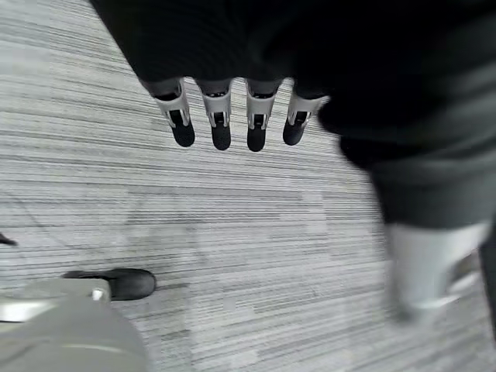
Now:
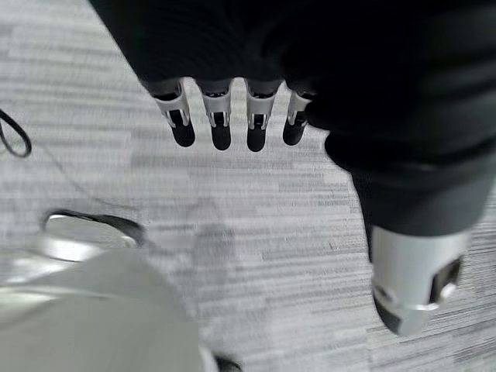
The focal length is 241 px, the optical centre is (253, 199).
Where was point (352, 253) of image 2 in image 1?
[332, 299]
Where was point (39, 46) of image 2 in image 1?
[36, 105]
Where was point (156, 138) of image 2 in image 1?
[156, 198]
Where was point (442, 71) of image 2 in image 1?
on the gripper
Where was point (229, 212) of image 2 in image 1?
[224, 268]
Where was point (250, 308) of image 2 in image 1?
[243, 363]
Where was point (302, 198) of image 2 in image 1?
[289, 250]
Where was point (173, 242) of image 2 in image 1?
[170, 303]
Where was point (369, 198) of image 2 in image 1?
on the gripper
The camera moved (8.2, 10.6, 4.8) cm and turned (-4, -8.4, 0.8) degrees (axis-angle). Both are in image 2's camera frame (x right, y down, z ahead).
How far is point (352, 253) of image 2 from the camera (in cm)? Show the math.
In image 1: (332, 299)
Lens distortion: small
Without the rotation = (332, 299) rotated by (4, 8.4, -0.8) degrees = (372, 284)
Shift in y = 284 - 253 = 31 px
Pixels from centre = 284 - 199 = 85 px
Depth = (focal length * move down - pixels from centre * move ahead) / shift = (241 * 10.6 - 85 * 4.8) / 31 = (2554.6 - 408) / 31 = 2146.6 / 31 = 69.2 cm
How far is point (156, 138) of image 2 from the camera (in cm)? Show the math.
In image 1: (156, 198)
Lens distortion: small
Without the rotation = (156, 198) rotated by (4, 8.4, -0.8) degrees = (195, 183)
Shift in y = 183 - 138 = 45 px
Pixels from centre = 183 - 199 = -16 px
Depth = (focal length * move down - pixels from centre * move ahead) / shift = (241 * 10.6 - (-16) * 4.8) / 45 = (2554.6 - (-76.8)) / 45 = 2631.4 / 45 = 58.5 cm
